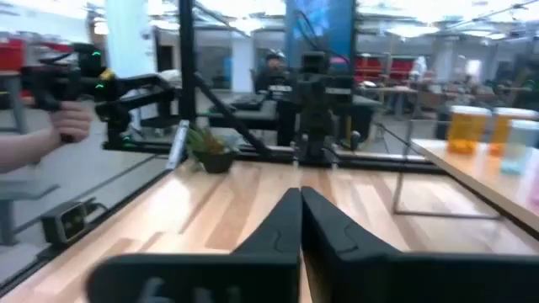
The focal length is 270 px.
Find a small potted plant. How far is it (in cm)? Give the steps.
Pixel: (212, 150)
Opposite edges: (187, 144), (233, 158)
Size in the image = sqrt((233 - 187)^2 + (158 - 144)^2) = 48 px
Physical size ≈ 11.5 cm
Distance = focal length * physical size / size in the image = 270 * 11.5 / 48 = 64.7 cm
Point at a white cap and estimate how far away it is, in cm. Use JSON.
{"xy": [487, 112], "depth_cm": 41.5}
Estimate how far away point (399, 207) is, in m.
0.548
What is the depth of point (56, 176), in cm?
235.8
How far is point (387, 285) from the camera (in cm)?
3.7
